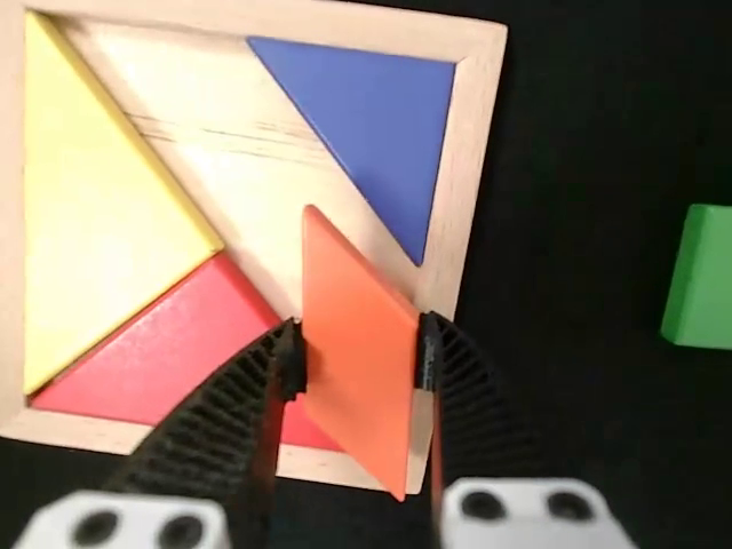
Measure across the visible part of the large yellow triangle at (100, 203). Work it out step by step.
Real size ≈ 4.1 cm
Edges: (25, 203), (191, 203)
Size in the image = 191 - 25 = 166 px
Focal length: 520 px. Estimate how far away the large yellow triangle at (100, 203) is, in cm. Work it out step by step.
Distance = focal length * real size / size in the image = 520 * 4.1 / 166 = 12.8 cm
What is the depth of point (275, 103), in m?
0.127
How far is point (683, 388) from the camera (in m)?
0.139
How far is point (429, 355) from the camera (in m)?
0.109
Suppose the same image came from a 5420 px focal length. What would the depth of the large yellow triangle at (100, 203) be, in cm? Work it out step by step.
Distance = focal length * real size / size in the image = 5420 * 4.1 / 166 = 133.9 cm
